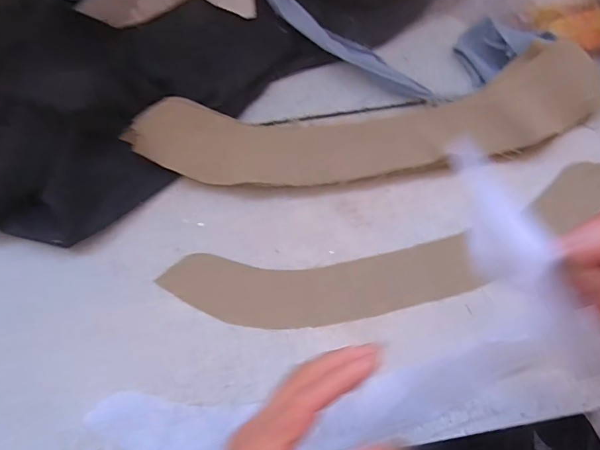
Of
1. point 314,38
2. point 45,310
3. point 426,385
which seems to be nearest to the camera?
point 426,385

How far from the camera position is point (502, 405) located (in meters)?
0.345

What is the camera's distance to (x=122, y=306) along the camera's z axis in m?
0.427

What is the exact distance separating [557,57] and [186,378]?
48.1cm

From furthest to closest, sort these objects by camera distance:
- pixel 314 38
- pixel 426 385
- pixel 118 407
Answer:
pixel 314 38 → pixel 118 407 → pixel 426 385

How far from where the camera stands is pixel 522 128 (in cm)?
41.4

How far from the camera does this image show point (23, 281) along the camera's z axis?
1.458 ft

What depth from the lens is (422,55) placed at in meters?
0.484

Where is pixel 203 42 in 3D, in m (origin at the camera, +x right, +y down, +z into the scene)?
(-0.097, -0.190, 0.485)

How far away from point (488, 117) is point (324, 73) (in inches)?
7.21

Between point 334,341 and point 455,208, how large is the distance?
18.2 cm

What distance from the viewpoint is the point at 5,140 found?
42.3 cm

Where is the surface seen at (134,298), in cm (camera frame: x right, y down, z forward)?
(-15.5, 7.3, 42.7)

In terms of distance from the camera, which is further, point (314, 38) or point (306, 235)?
point (314, 38)

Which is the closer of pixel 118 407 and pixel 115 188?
pixel 118 407

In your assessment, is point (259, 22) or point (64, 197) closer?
point (64, 197)

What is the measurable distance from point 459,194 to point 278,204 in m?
0.185

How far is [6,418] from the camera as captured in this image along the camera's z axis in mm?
402

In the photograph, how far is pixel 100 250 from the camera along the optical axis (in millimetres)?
451

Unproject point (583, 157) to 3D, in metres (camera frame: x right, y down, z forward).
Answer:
(0.300, -0.072, 0.415)

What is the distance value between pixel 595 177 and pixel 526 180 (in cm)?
7.2

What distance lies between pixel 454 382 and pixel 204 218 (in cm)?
28.8

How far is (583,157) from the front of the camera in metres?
0.415
